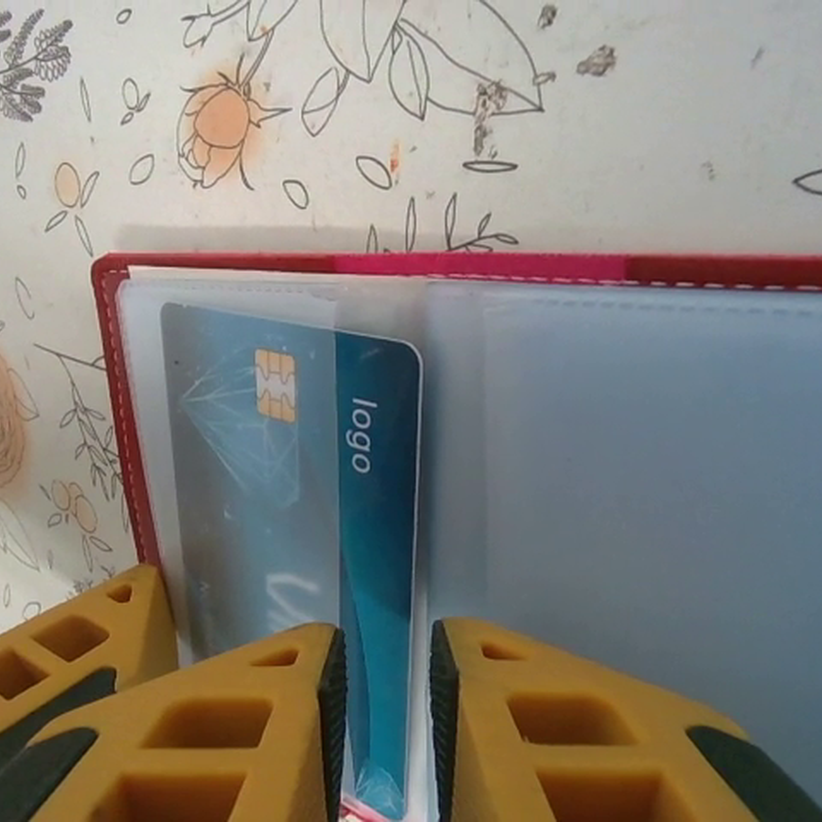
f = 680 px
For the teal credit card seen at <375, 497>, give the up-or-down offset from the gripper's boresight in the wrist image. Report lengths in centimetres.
1.4 centimetres up
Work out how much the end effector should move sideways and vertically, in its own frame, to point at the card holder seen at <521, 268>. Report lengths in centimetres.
1.8 centimetres right; 4.9 centimetres up
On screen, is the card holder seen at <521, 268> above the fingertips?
yes
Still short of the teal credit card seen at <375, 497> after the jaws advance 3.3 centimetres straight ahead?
no
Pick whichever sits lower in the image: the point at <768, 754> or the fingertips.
the point at <768, 754>
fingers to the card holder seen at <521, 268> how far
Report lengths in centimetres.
~5.6 centimetres
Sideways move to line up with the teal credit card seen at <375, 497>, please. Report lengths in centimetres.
0.2 centimetres left
